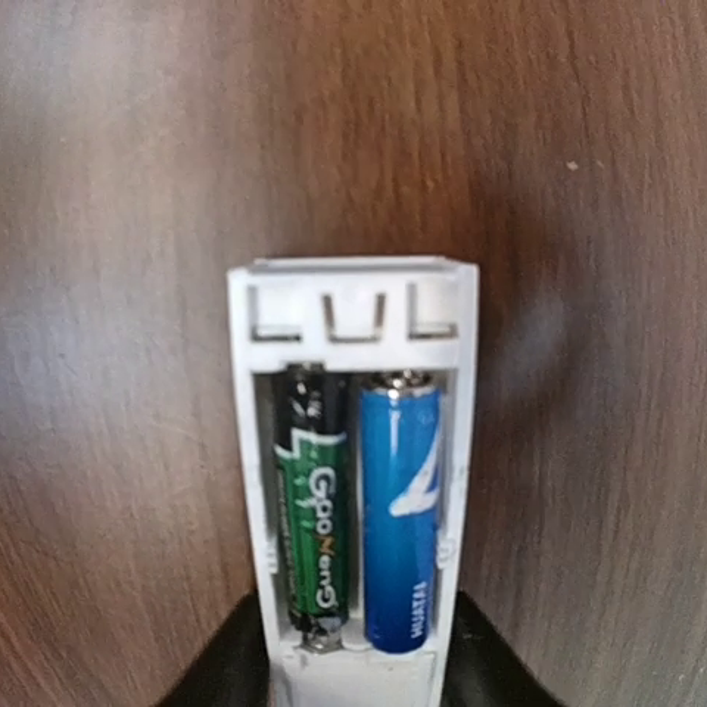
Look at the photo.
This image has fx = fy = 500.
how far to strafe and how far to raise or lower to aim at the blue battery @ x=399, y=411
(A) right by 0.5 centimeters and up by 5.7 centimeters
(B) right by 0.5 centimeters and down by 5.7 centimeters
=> (A)
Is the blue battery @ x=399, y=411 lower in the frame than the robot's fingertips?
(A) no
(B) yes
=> (A)
